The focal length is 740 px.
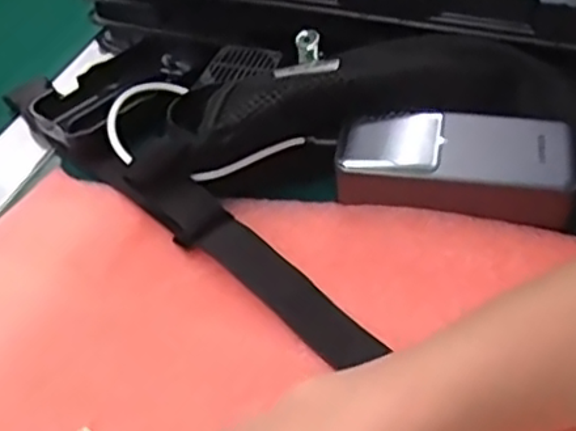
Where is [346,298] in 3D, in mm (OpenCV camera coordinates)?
(31, 41, 375)

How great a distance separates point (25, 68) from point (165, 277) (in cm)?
101.6

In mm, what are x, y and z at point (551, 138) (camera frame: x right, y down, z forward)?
(144, -42, 383)

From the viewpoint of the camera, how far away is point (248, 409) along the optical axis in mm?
348

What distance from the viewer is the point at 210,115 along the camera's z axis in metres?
0.403

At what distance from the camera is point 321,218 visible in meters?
0.407

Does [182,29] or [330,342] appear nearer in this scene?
[330,342]

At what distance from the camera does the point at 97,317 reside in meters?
0.397

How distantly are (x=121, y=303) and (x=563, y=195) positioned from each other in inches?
9.26

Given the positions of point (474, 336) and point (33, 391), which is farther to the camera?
point (33, 391)

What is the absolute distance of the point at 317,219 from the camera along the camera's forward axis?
1.338ft

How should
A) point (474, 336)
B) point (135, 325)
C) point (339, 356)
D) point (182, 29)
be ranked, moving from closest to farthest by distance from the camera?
1. point (474, 336)
2. point (339, 356)
3. point (135, 325)
4. point (182, 29)

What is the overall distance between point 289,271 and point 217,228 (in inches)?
1.88

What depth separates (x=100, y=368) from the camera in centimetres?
37.7

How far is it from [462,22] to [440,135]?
0.251ft

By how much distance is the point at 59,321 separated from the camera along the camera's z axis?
397 mm

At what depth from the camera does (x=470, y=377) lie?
27.2 centimetres

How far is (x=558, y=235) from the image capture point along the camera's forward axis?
0.380 meters

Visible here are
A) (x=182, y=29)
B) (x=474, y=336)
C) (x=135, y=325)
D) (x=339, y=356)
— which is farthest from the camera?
(x=182, y=29)

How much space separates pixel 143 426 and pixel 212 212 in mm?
114

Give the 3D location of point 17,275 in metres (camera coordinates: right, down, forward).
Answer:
(-0.138, 0.030, 0.417)

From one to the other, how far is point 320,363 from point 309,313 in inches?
0.99
